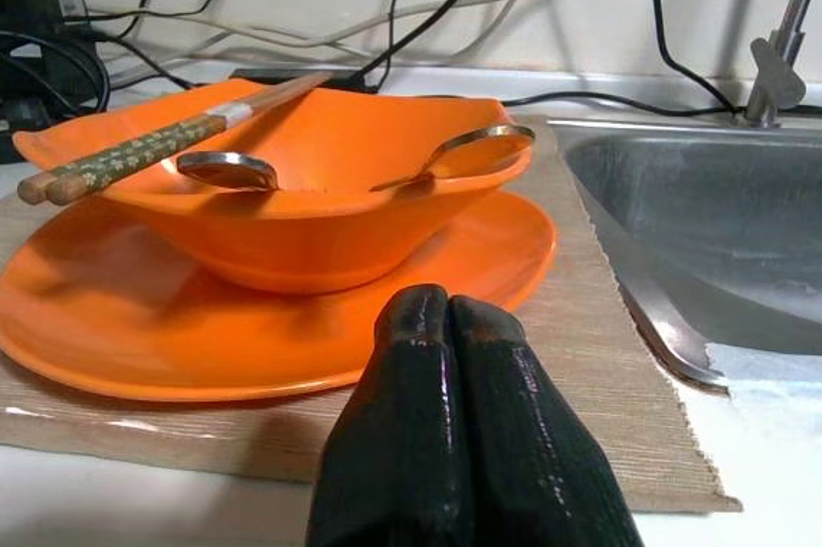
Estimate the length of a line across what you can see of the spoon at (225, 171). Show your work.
True size ≈ 1.1 cm
Endpoints: (225, 188), (227, 151)
Size in the image = √((227 - 225)² + (188 - 151)²) = 37 px
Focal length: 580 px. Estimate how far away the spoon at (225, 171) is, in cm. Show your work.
Distance = focal length · true size / size in the image = 580 · 1.1 / 37 = 17.2 cm
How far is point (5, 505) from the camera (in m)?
0.14
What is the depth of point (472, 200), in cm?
19.4
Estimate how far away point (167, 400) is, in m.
0.16
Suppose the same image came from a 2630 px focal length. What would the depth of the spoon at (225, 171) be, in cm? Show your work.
Distance = focal length · true size / size in the image = 2630 · 1.1 / 37 = 78.2 cm
